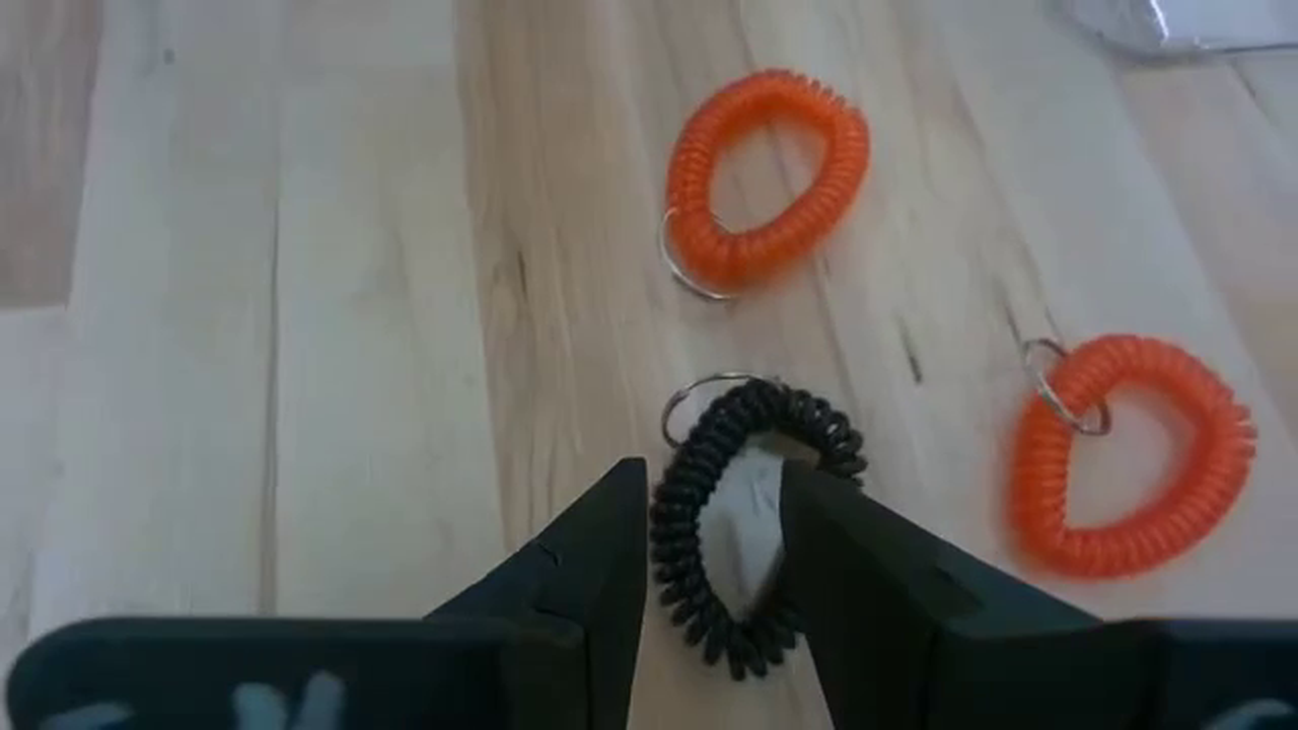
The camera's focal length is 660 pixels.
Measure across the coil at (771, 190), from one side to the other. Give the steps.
Actual size ≈ 4.3 cm
Opposite edges: (695, 114), (819, 238)
Size in pixels = √((819 - 695)² + (238 - 114)²) = 175 px
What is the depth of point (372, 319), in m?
0.142
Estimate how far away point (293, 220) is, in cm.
14.9
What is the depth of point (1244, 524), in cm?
13.7
